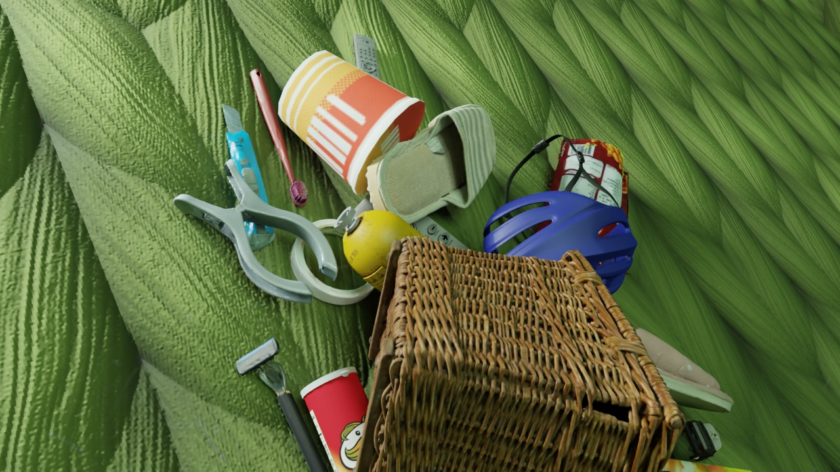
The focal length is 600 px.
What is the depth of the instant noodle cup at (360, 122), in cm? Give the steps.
Opposite edges: (297, 67), (392, 148)
Real size across the view ~ 13.9 cm
Size in the image = sqrt((392 - 297)**2 + (148 - 67)**2) = 125 px
Depth = focal length * real size / size in the image = 600 * 13.9 / 125 = 66.7 cm
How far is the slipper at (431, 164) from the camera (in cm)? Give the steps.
Opposite edges: (375, 209), (493, 126)
Real size across the view ~ 17.0 cm
Size in the image = sqrt((493 - 375)**2 + (209 - 126)**2) = 144 px
Depth = focal length * real size / size in the image = 600 * 17.0 / 144 = 70.8 cm
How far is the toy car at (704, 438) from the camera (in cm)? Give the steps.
Opposite edges: (697, 420), (697, 461)
Real size across the view ~ 4.7 cm
Size in the image = 461 - 420 = 41 px
Depth = focal length * real size / size in the image = 600 * 4.7 / 41 = 68.8 cm
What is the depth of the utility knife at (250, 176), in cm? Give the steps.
Opposite edges: (234, 107), (263, 247)
Real size across the view ~ 14.9 cm
Size in the image = sqrt((263 - 234)**2 + (247 - 107)**2) = 143 px
Depth = focal length * real size / size in the image = 600 * 14.9 / 143 = 62.5 cm
